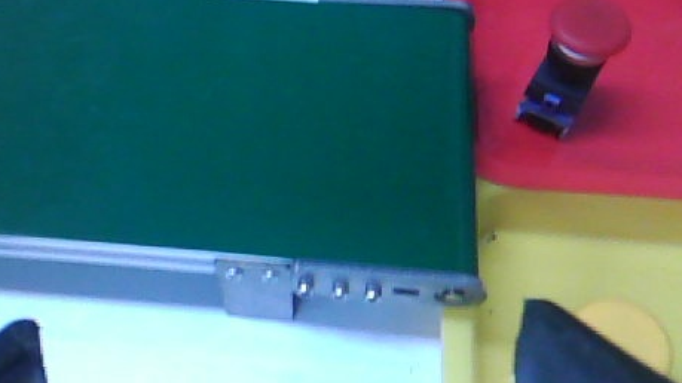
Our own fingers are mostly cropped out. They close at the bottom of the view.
The lateral and vertical move bringing the gripper in line with the red button at (590, 24) is 14.8 cm right and 1.1 cm up.
Relative to the camera, the yellow tray at (675, 259) sits at a depth of 37.2 cm.
Relative to the jaws, the side-to-side position of the yellow tray at (675, 259) is 19.8 cm right.
